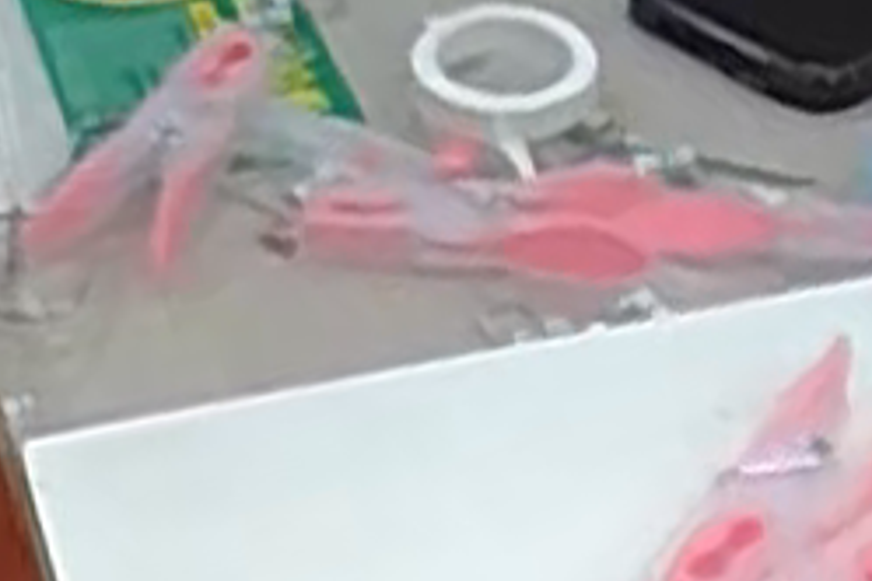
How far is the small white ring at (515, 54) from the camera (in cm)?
57.6
